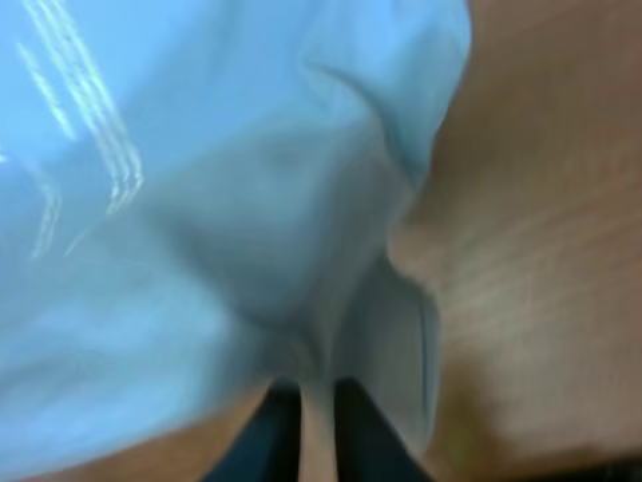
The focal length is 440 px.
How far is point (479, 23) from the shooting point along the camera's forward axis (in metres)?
0.217

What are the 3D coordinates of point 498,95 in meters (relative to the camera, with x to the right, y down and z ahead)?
(0.094, -0.077, 0.229)

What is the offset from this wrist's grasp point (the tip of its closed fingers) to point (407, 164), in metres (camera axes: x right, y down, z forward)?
(0.051, -0.079, 0.155)

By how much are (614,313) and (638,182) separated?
83 millimetres

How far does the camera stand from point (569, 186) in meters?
0.242

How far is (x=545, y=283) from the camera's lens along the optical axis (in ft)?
0.872

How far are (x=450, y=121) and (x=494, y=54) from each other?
0.039 meters

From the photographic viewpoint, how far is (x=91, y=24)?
0.785 feet

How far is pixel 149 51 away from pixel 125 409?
10.93 inches

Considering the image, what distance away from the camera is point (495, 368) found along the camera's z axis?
29.4 centimetres

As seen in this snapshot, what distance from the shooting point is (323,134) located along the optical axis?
9.77 inches

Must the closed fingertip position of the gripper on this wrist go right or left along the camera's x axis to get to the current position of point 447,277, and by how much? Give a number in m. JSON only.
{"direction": "right", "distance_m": 0.080}

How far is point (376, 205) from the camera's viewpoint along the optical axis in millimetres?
260

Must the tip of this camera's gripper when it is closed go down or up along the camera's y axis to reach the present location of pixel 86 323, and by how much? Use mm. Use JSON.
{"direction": "down", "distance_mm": 27}

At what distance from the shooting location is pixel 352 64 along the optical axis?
233mm

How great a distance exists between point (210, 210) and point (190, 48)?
96mm

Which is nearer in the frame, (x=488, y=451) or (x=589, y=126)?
(x=589, y=126)

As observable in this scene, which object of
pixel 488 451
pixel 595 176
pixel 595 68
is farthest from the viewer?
pixel 488 451

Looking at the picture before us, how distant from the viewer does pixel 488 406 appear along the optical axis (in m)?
0.307

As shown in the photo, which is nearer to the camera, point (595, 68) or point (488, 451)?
point (595, 68)

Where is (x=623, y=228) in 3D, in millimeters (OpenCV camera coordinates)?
(172, -7, 246)

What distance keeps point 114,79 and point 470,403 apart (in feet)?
1.032

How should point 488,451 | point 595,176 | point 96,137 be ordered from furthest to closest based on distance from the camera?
point 488,451 → point 96,137 → point 595,176

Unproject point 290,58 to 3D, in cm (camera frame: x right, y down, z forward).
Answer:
(-1.6, -9.9, 23.5)

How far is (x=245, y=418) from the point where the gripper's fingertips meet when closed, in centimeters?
27.6

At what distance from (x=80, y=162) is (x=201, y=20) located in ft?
0.397

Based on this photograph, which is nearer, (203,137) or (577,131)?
(577,131)
